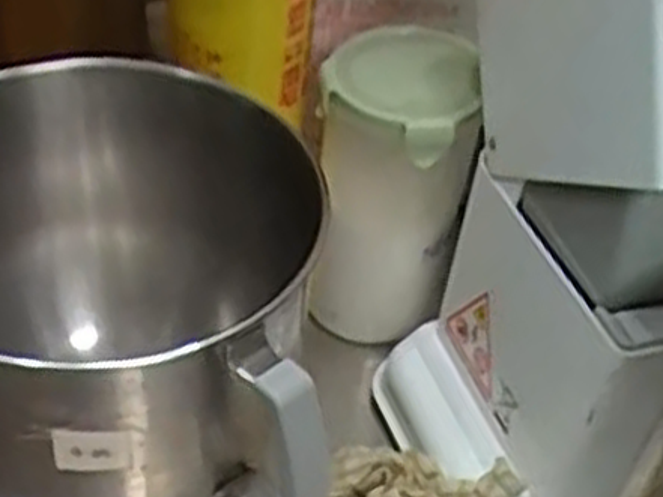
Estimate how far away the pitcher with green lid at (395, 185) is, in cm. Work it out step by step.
Edges: (403, 26), (391, 343)
True size ≈ 20.1 cm
Apparent size = sqrt((403 - 391)^2 + (343 - 26)^2) = 317 px
Focal length ≈ 1090 px
Depth = focal length * true size / apparent size = 1090 * 20.1 / 317 = 69.1 cm
